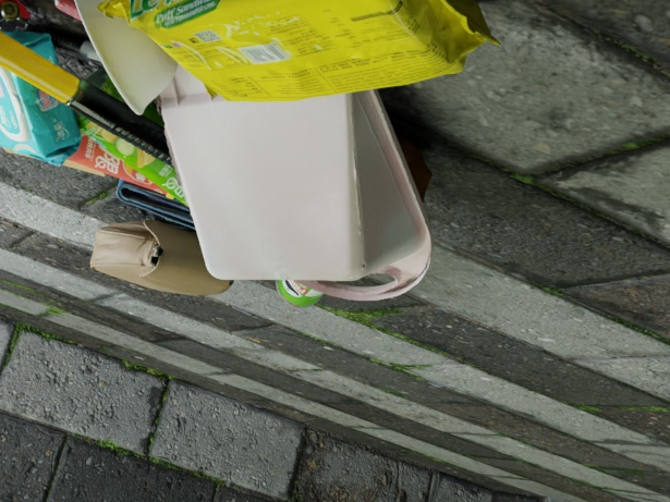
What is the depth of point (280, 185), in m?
0.83
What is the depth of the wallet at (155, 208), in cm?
118.2
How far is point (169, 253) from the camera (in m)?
1.38
